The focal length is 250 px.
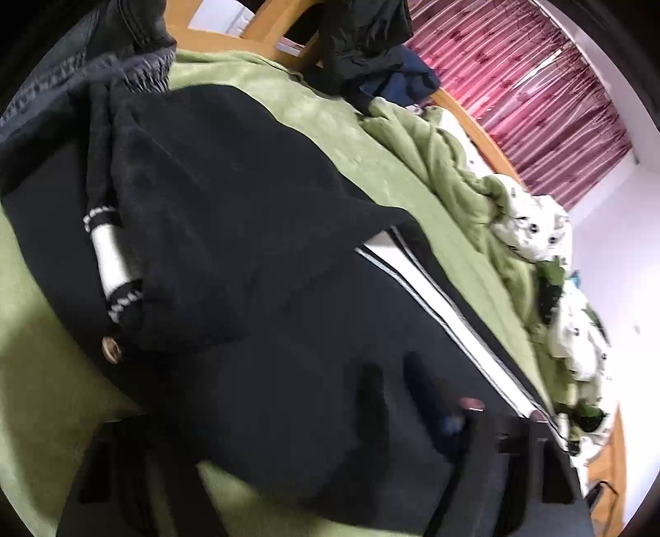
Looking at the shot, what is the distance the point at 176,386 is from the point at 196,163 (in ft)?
0.37

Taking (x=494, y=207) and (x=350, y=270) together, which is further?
(x=494, y=207)

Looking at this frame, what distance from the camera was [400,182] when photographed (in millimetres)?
411

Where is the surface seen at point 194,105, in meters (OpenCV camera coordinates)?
(-0.099, -0.137, 0.138)

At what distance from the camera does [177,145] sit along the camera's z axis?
0.367 feet

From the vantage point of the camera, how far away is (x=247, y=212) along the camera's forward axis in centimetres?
11.7

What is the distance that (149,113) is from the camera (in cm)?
10.6

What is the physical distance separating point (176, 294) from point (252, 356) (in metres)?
0.04

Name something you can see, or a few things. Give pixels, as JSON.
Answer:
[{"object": "white band", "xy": [111, 256]}, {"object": "small metal ring", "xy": [110, 343]}]

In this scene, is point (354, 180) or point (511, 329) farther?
point (511, 329)

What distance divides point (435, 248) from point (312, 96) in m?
0.40

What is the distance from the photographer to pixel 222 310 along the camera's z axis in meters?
0.08

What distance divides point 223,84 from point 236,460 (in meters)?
0.37

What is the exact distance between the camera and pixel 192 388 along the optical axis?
2.84 inches

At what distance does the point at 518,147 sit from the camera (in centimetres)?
146.4

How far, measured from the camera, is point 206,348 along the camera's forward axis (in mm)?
81

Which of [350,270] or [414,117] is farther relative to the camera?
[414,117]

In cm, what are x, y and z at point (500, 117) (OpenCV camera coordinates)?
(145.0, -140.4, 138.4)
